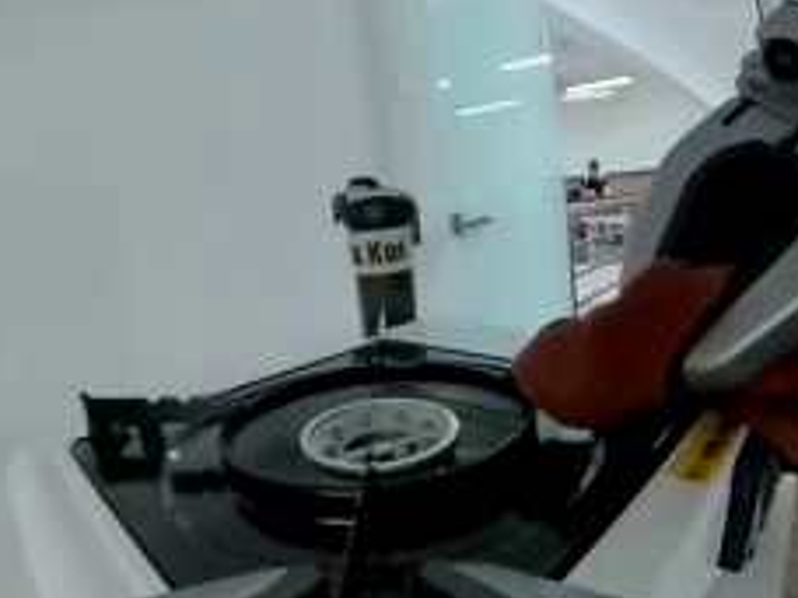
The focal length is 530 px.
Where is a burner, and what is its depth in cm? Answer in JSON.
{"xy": [365, 438], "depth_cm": 21.2}
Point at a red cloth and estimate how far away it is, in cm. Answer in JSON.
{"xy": [593, 368], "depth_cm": 17.4}
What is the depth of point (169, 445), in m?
0.224
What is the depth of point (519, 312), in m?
1.969
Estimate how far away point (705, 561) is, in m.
0.151
